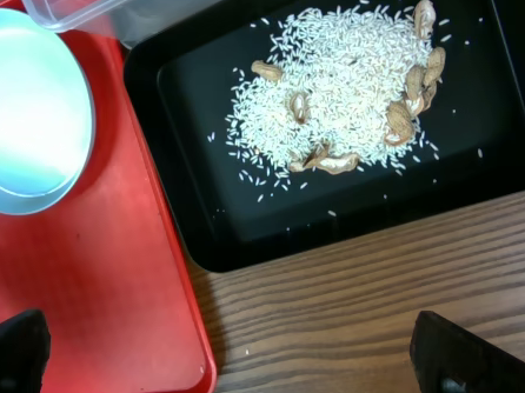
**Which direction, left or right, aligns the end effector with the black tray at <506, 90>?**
That's right.

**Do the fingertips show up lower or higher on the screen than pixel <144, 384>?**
In the camera image, the fingertips appear higher than pixel <144, 384>.

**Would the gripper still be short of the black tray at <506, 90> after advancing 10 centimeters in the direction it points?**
yep

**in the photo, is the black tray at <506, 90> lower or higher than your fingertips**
The black tray at <506, 90> is higher in the photo.

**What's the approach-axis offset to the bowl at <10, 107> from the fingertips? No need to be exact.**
The bowl at <10, 107>: 29 centimeters.

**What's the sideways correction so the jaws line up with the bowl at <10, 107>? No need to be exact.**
Just about 21 centimeters left.

